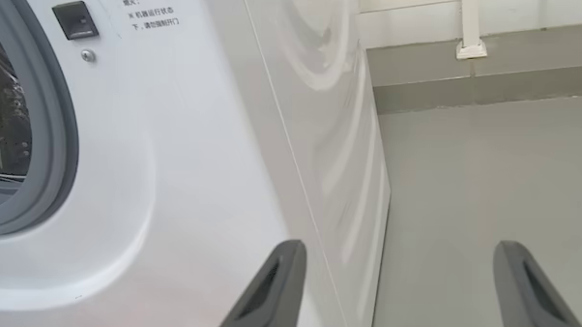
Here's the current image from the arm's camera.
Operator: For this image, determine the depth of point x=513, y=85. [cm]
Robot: Around 98.2 cm.
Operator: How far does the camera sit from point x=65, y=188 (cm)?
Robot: Around 43.0 cm.
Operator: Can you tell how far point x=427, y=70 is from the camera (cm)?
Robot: Around 106.8 cm.
